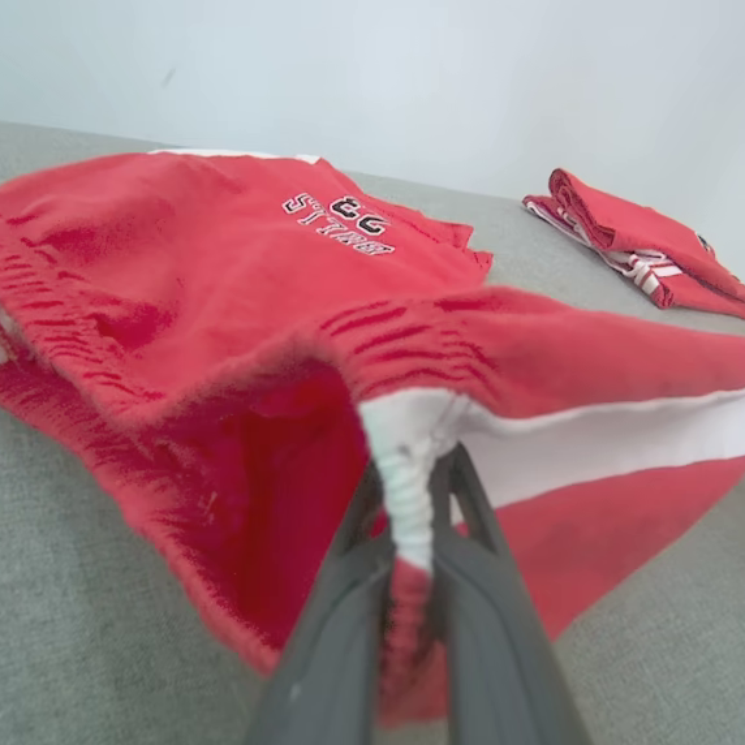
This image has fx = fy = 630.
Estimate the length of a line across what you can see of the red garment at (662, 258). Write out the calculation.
Actual size ≈ 20.7 cm
Opposite edges: (551, 175), (743, 318)
Apparent size = √((743 − 551)² + (318 − 175)²) = 239 px
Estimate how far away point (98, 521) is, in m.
0.172
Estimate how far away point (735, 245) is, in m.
1.149
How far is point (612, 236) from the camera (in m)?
0.486
